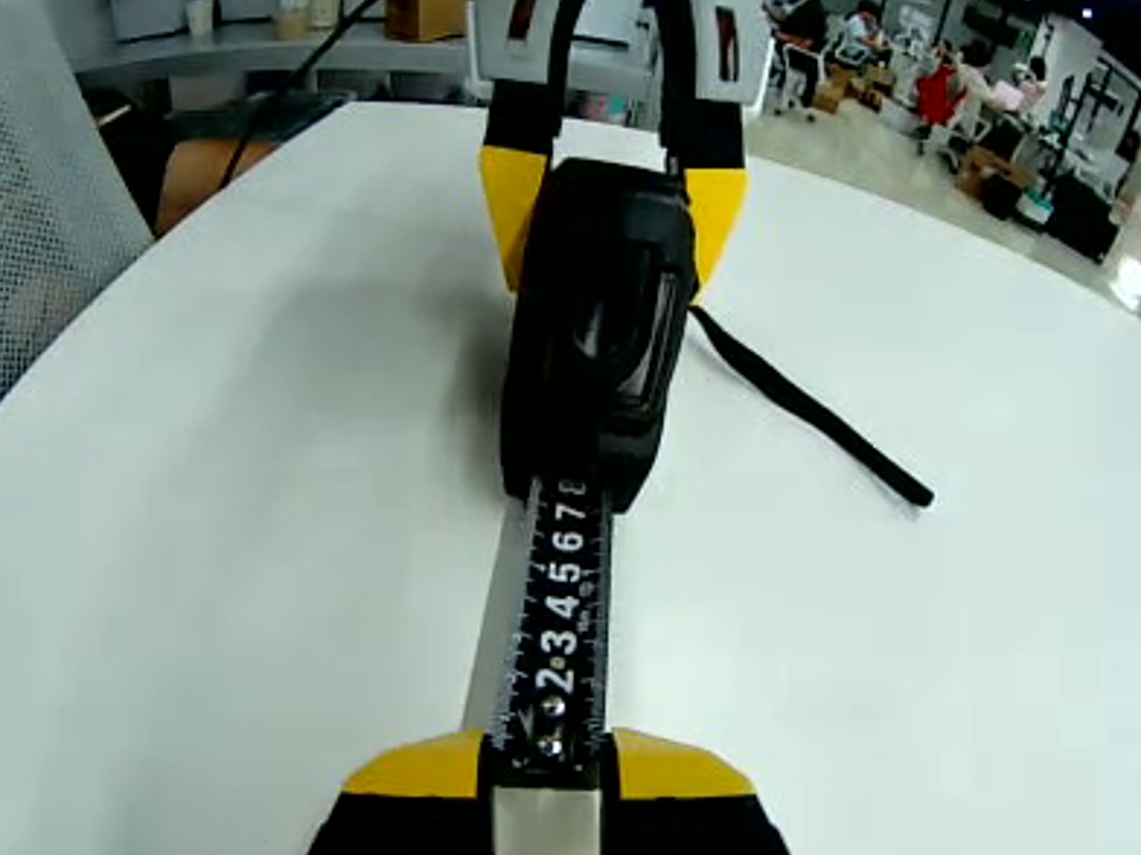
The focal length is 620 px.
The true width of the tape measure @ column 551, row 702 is 2.1 centimetres.
